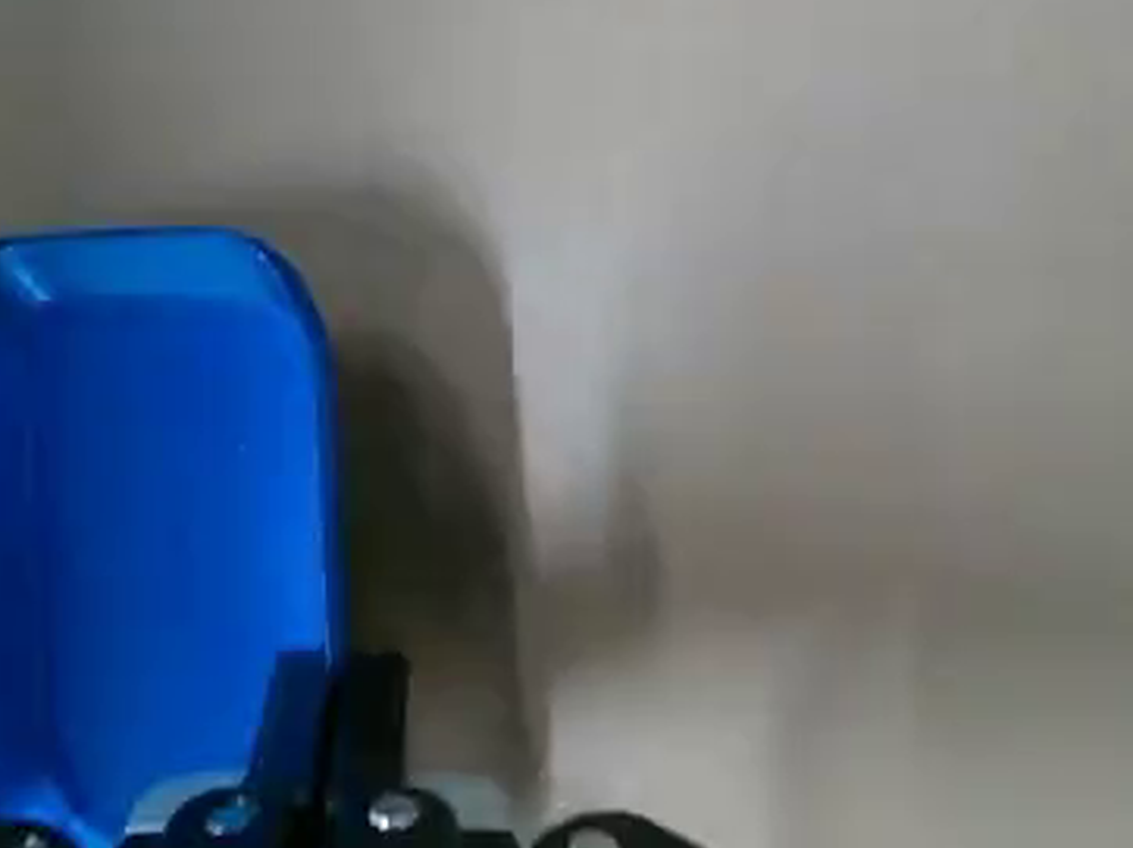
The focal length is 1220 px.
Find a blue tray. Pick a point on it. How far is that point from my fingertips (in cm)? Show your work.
Where the fingertips would meet: pixel (350, 705), depth ≈ 15.6 cm
Blue tray: pixel (139, 377), depth ≈ 17.6 cm
Forward = object depth - fingertip depth = 17.6 - 15.6 = 2.0 cm
Right of the fingertips ≈ -3.2 cm
Down from the fingertips ≈ -4.1 cm
Straight-line distance = √(forward² + right² + down²) = √(2.0² + (-3.2)² + (-4.1)²) = 5.6 cm
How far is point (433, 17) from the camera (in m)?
0.164
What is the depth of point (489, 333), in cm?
16.5
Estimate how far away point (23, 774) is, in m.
0.182
